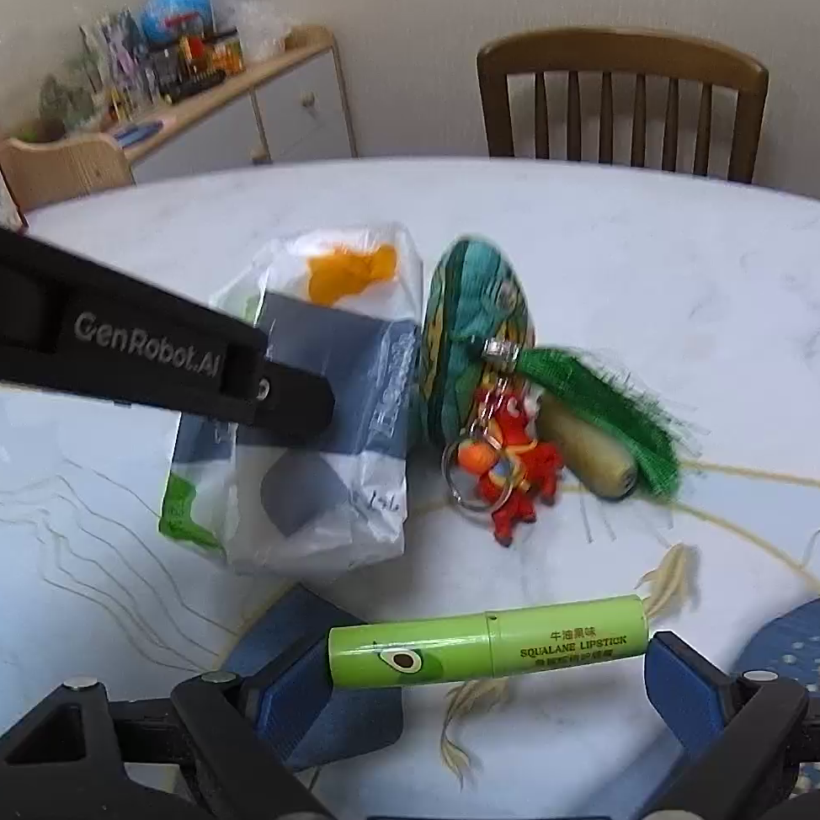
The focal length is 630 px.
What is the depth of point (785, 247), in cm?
35.0
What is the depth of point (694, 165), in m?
0.89
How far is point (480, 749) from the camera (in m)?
0.18
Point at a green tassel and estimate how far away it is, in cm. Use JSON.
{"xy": [628, 415], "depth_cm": 23.2}
